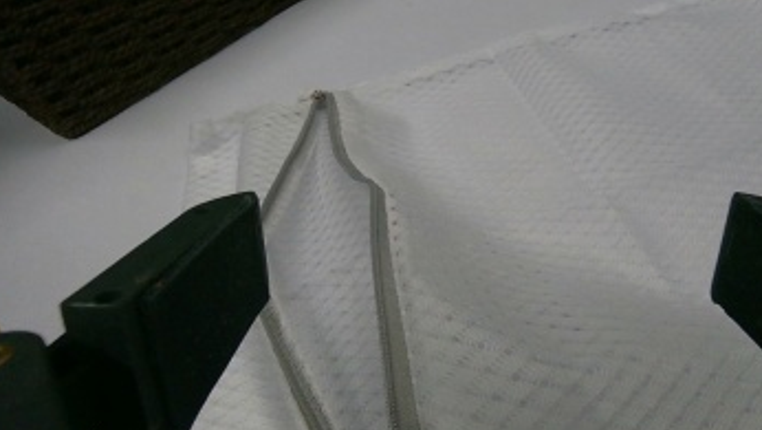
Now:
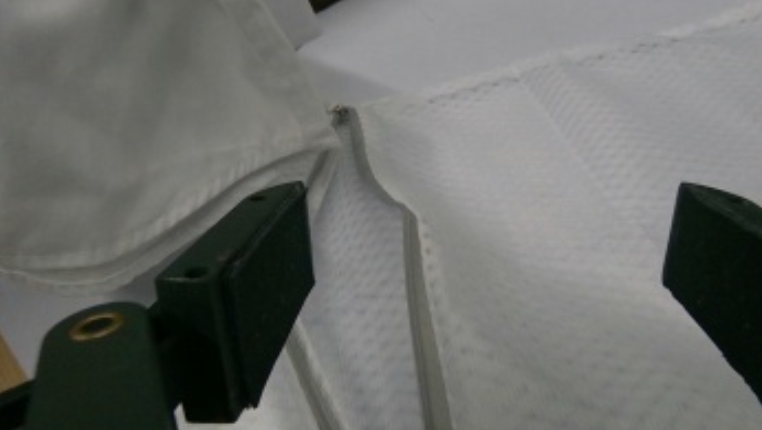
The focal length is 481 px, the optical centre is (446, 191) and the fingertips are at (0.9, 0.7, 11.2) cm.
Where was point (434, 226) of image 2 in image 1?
[404, 201]
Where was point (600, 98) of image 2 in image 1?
[571, 76]
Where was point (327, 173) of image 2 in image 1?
[304, 156]
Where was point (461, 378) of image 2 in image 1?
[420, 336]
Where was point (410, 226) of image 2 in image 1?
[378, 201]
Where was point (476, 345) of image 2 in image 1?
[437, 307]
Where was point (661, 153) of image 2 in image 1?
[629, 127]
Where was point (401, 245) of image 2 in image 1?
[369, 220]
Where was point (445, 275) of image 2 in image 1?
[411, 246]
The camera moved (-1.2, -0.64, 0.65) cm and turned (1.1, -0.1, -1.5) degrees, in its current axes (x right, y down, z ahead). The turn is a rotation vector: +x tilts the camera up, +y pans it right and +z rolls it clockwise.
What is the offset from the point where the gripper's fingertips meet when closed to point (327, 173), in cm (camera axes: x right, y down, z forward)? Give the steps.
In image 1: (304, 156)
Lens distortion: small
With the camera's turn undone = (304, 156) rotated by (-1.1, 0.1, 1.5) degrees = (306, 162)
Shift in x = 306 − 327 = -21 px
Pixels from centre = 306 − 446 = -140 px
Depth = (focal length × move right − pixels from centre × move ahead) ÷ shift = (481 × (-1.2) − (-140) × 0.65) ÷ (-21) = (-577.2 − (-91)) ÷ (-21) = -486.2 ÷ (-21) = 23.2 cm
Right of the camera = (x − centre x) × depth ÷ focal length = (327 − 446) × 23.2 ÷ 481 = -5.7 cm
Down from the camera = (y − centre y) × depth ÷ focal length = (173 − 191) × 23.2 ÷ 481 = -0.9 cm
From the fingertips = (right, down, depth) − fingertips = (-5.7, -0.9, 23.2) − (0.9, 0.7, 11.2) = (-6.6, -1.6, 12.0) cm
Would the fingertips close on that exact spot? no
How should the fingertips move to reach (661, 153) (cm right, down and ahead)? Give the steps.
In image 1: (629, 127)
Lens distortion: small
With the camera's turn undone = (629, 127) rotated by (-1.1, 0.1, 1.5) degrees = (631, 141)
Shift in x = 631 − 661 = -30 px
Pixels from centre = 631 − 446 = 185 px
Depth = (focal length × move right − pixels from centre × move ahead) ÷ shift = (481 × (-1.2) − 185 × 0.65) ÷ (-30) = (-577.2 − 120.25) ÷ (-30) = -697.45 ÷ (-30) = 23.2 cm
Right of the camera = (x − centre x) × depth ÷ focal length = (661 − 446) × 23.2 ÷ 481 = 10.4 cm
Down from the camera = (y − centre y) × depth ÷ focal length = (153 − 191) × 23.2 ÷ 481 = -1.8 cm
From the fingertips = (right, down, depth) − fingertips = (10.4, -1.8, 23.2) − (0.9, 0.7, 11.2) = (9.5, -2.5, 12.0) cm
Would the fingertips close on that exact spot? no
